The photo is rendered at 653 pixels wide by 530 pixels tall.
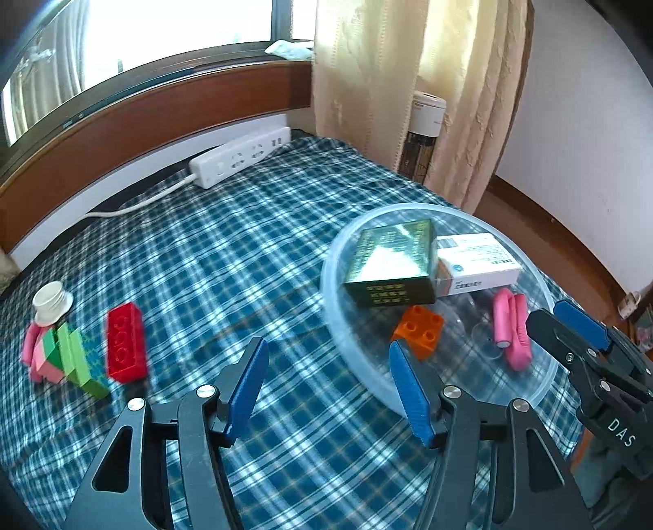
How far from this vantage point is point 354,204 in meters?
0.291

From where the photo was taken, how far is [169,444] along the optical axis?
4.65 inches

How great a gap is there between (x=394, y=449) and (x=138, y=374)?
0.189 m

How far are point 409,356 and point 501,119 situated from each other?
132.9 centimetres

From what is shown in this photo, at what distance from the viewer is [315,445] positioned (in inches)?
5.20

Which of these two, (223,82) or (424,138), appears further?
(424,138)

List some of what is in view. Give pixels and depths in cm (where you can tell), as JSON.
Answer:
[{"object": "green block", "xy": [78, 358]}, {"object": "white power strip", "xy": [241, 157], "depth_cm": 33.5}, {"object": "white cap", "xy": [51, 301]}, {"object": "orange brick", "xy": [420, 326], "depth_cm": 16.9}, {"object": "white box", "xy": [477, 263], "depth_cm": 19.6}, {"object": "red brick", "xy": [125, 345], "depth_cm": 14.2}]

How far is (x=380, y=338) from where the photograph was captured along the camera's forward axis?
0.606 ft

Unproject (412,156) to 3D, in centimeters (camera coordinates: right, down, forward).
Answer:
(20.9, -29.5, 54.3)

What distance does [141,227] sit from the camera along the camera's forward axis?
0.258 m

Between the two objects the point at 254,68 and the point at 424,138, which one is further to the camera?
the point at 424,138

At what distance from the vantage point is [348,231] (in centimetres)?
21.2

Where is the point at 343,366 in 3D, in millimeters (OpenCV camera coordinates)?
(12, 64, 169)

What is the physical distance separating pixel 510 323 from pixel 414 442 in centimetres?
12.8

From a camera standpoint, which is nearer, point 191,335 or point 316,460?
point 316,460

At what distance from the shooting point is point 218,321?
0.185 m

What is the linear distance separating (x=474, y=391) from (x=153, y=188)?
48.0 centimetres

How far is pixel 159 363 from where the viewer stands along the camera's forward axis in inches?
6.15
